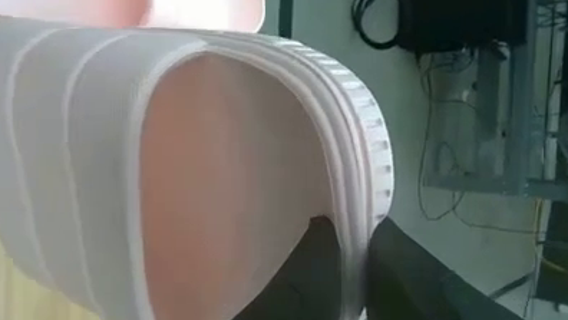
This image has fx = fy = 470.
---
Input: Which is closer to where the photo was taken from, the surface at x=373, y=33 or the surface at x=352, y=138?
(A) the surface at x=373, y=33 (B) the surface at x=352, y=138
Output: (B) the surface at x=352, y=138
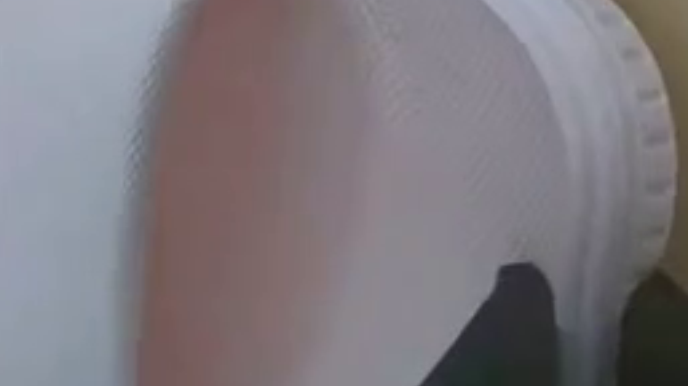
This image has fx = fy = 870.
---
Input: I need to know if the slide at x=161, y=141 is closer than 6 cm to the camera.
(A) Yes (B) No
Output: (B) No
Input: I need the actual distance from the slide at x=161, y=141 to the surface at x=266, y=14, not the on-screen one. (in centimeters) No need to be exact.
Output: 2 cm
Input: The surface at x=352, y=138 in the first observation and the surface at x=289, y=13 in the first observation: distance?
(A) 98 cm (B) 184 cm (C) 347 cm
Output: (B) 184 cm
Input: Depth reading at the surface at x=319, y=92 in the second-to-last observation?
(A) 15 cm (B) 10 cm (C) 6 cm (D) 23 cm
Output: (B) 10 cm
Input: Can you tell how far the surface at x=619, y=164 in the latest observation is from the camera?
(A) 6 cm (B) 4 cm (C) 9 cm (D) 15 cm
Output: (C) 9 cm
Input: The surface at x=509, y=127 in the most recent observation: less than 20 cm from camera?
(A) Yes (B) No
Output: (A) Yes
